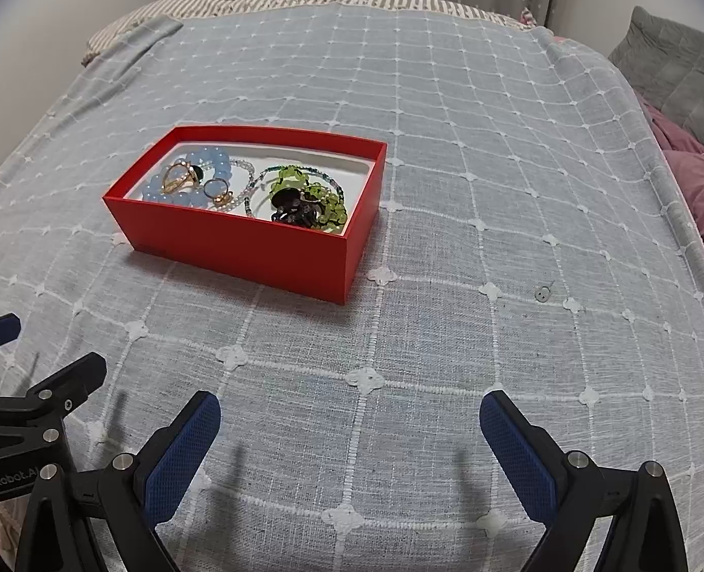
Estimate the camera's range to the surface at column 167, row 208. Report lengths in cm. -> 15.6
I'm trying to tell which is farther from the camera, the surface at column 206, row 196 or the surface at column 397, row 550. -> surface at column 206, row 196
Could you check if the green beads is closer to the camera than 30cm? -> yes
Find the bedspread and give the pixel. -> column 464, row 189
